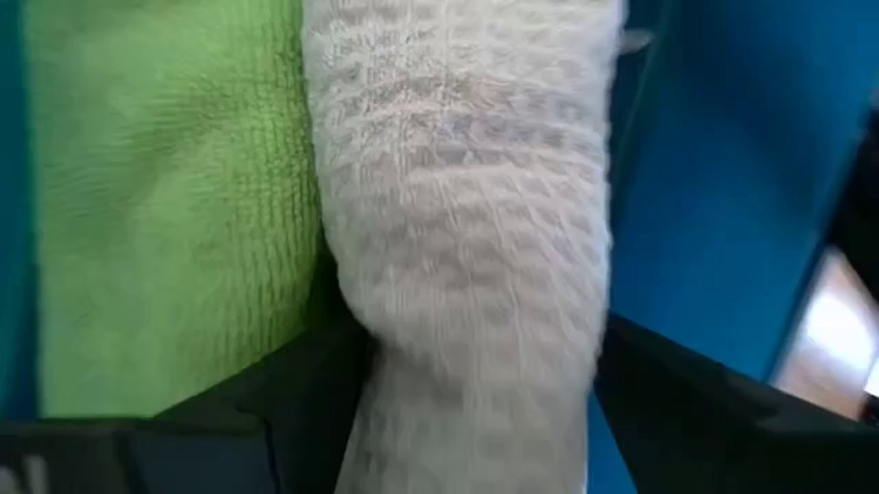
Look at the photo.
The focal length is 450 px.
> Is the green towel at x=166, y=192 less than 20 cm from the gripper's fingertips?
yes
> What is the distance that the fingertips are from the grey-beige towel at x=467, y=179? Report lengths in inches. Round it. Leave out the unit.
2
